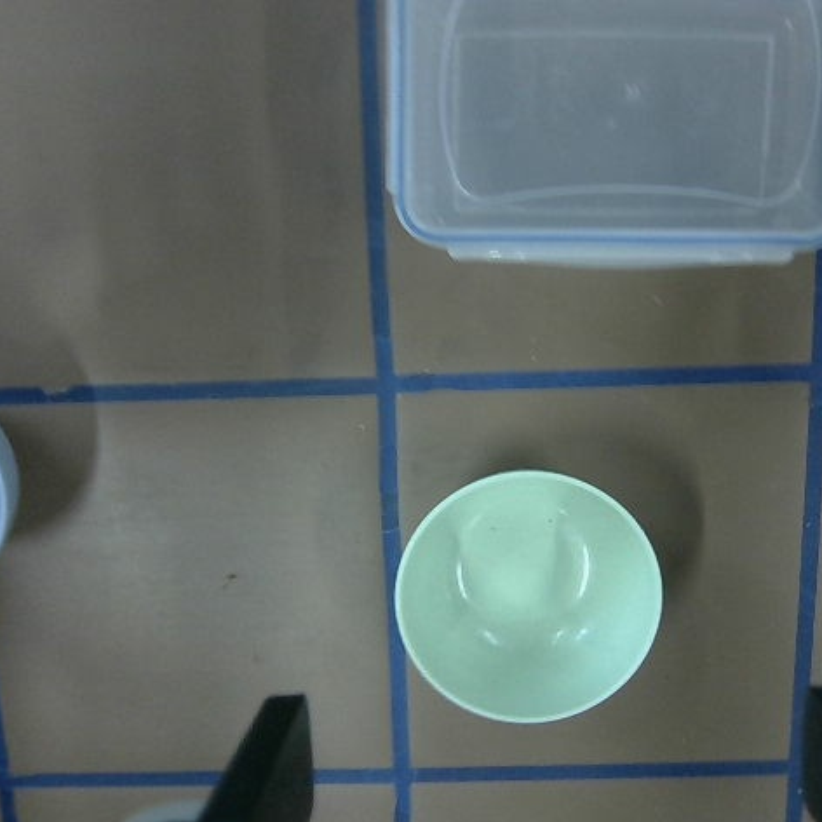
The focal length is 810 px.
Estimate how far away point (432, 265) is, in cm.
43.5
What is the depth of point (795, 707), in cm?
47.8
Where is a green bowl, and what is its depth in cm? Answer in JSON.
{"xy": [528, 587], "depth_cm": 46.3}
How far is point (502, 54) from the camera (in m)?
0.349
